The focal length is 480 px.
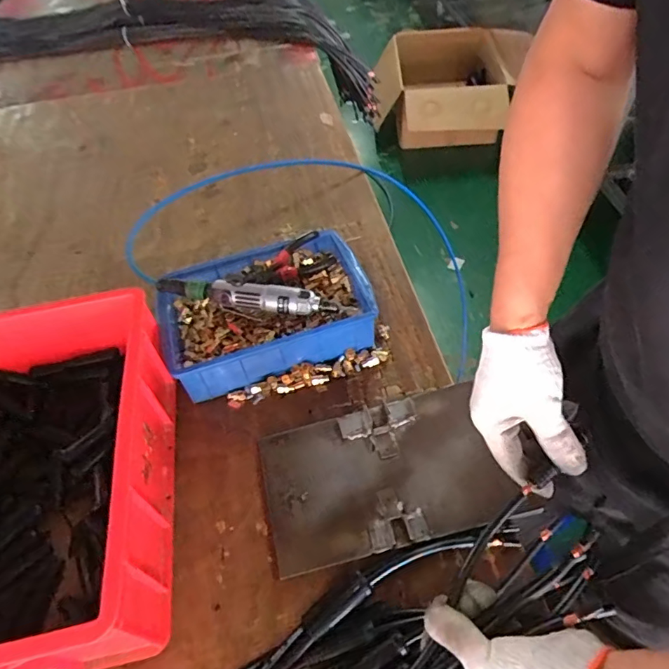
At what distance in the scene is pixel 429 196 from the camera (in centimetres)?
199.1

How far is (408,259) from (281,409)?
1.32 meters

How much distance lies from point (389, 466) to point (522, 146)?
1.224 feet

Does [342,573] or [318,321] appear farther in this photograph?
[318,321]

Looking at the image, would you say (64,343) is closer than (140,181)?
Yes

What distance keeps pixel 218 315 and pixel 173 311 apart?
6.8cm

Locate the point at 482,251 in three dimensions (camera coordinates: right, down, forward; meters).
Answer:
(0.605, -0.341, 1.972)

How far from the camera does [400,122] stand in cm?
232.8

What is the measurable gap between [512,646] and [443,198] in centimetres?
184.0

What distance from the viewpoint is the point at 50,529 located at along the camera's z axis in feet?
1.83

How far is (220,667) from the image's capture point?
18.63 inches

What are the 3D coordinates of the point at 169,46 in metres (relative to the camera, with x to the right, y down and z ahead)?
(-0.537, -0.935, 1.563)

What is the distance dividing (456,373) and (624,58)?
1.25m

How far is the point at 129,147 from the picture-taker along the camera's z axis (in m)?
1.21

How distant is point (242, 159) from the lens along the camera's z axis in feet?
3.59

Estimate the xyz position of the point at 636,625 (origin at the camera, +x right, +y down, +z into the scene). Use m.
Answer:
(0.339, 0.327, 0.540)

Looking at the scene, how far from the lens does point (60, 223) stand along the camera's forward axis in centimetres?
98.2

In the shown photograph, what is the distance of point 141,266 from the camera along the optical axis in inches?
34.40

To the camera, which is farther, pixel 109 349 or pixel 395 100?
pixel 395 100

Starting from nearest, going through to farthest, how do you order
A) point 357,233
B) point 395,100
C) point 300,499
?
point 300,499 < point 357,233 < point 395,100

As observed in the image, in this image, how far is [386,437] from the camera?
60.5cm

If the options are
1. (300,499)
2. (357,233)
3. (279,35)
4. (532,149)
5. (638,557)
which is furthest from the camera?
(279,35)

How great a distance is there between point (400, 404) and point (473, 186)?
161.1 centimetres
